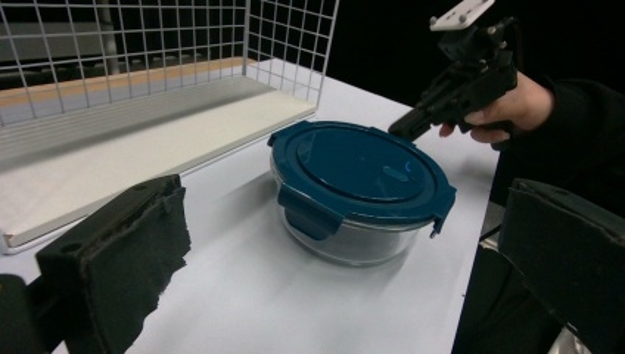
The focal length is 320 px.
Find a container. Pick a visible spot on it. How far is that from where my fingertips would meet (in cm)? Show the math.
Where the fingertips would meet: pixel (339, 198), depth ~ 11.4 cm
Container: pixel (361, 195), depth ~ 22.2 cm
Ahead = object depth - fingertip depth = 22.2 - 11.4 = 10.8 cm
Right of the fingertips ~ 2.4 cm
Down from the fingertips ~ 0.5 cm
Total distance = sqrt(ahead**2 + right**2 + down**2) = sqrt(10.8**2 + 2.4**2 + 0.5**2) = 11.1 cm
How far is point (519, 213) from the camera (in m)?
0.08
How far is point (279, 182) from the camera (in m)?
0.23
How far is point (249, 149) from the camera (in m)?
0.38
